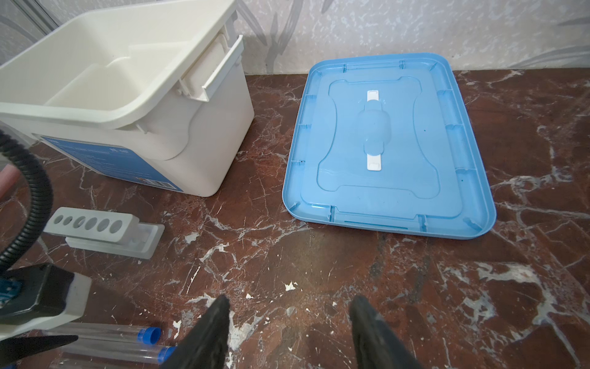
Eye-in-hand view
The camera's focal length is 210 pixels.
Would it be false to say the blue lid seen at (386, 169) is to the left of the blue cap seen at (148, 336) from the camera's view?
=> yes
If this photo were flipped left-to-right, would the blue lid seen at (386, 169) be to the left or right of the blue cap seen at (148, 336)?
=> left
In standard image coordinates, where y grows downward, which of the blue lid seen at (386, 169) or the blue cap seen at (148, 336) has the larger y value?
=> the blue cap
